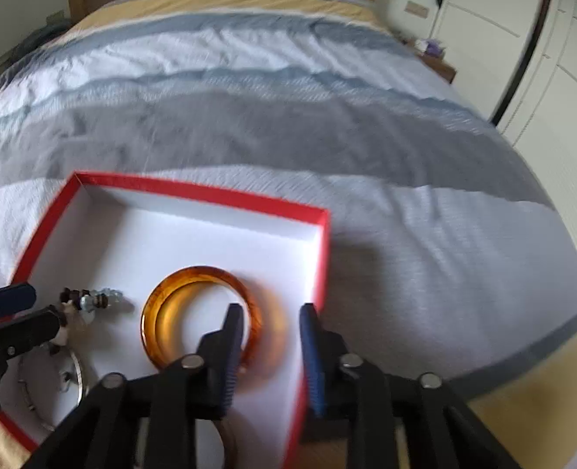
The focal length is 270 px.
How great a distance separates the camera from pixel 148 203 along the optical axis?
0.183 metres

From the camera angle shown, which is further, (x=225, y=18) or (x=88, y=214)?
(x=225, y=18)

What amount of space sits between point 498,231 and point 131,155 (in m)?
0.401

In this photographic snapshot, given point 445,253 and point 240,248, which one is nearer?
point 240,248

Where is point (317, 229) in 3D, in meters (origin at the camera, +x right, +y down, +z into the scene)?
(0.019, -0.003, 0.176)

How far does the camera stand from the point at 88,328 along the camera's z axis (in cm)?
13.6

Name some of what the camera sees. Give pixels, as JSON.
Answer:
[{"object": "amber bangle", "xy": [205, 317]}]

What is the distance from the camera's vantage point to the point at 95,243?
0.562 ft

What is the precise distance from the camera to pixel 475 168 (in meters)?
0.294

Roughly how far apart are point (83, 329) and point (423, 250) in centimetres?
26.6

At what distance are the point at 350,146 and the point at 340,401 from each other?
0.250 metres

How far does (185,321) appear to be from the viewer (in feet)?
0.502

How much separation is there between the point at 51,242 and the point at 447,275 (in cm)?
31.9

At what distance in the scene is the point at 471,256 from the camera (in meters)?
0.207

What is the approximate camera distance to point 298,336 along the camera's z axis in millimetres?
156

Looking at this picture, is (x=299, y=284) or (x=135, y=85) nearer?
(x=299, y=284)

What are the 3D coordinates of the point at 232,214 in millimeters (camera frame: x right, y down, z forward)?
(-38, -14, 180)

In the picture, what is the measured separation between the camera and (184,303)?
0.159m
